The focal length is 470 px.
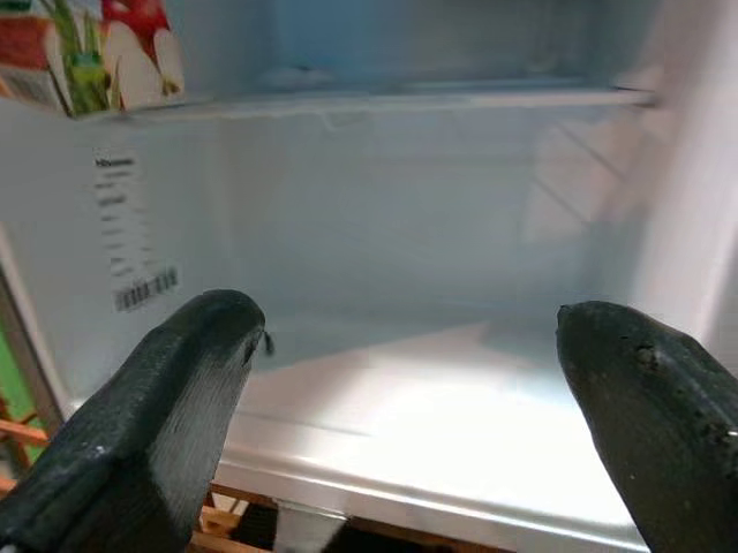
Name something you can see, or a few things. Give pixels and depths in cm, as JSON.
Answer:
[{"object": "bare fridge floor", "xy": [438, 416], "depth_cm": 30.7}]

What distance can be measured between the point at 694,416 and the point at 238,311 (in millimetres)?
77

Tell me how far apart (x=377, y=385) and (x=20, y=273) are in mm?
239

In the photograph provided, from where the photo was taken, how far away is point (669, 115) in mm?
236

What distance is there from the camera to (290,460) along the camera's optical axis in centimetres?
28.6

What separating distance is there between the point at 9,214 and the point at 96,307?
80 mm

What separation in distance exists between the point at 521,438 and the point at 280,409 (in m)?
0.16

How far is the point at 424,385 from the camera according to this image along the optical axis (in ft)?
1.11

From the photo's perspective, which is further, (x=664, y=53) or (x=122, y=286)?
(x=122, y=286)

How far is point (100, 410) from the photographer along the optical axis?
0.06 metres

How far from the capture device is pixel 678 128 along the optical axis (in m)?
0.22

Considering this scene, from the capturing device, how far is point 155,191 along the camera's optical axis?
358 mm

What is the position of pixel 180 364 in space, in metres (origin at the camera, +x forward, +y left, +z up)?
(0.068, 0.028, -0.014)

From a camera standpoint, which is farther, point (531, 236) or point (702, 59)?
point (531, 236)

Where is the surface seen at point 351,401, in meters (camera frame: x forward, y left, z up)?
(0.328, 0.013, -0.092)

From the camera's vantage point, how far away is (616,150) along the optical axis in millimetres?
328

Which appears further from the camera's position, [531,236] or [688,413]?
[531,236]

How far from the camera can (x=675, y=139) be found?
0.748ft
